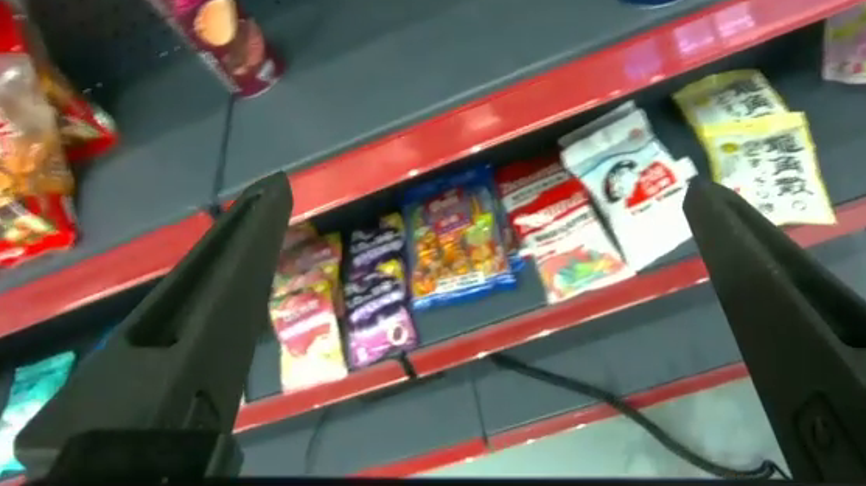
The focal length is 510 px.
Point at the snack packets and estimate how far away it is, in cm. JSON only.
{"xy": [470, 238], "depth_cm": 81.1}
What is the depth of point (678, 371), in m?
1.004
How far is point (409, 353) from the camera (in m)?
0.777
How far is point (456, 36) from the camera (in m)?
0.474
